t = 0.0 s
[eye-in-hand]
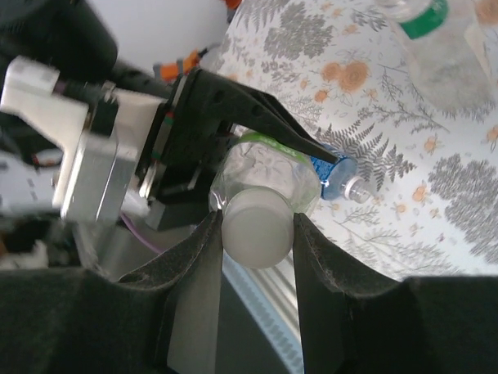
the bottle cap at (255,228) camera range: 13.6 cm
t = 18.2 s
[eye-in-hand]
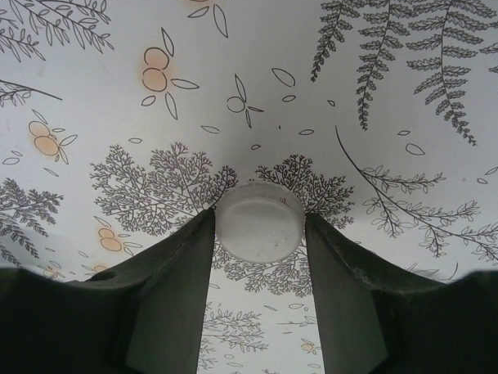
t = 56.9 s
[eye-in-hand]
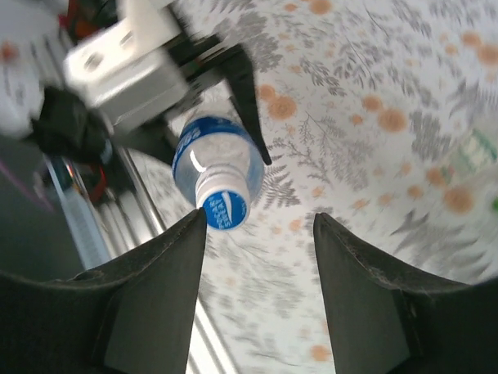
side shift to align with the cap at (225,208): left: 1.9 cm
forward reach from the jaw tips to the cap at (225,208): 1.8 cm
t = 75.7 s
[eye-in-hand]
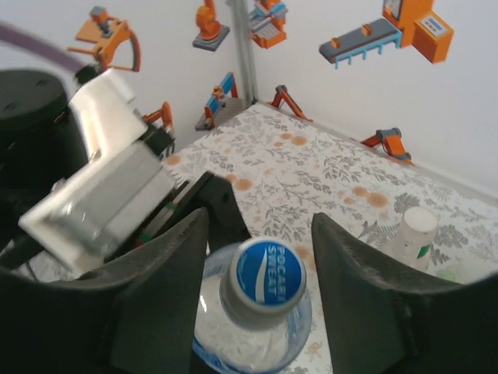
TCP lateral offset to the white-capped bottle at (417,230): right: 18.0 cm
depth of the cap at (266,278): 11.4 cm
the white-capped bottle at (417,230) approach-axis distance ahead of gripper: 11.1 cm
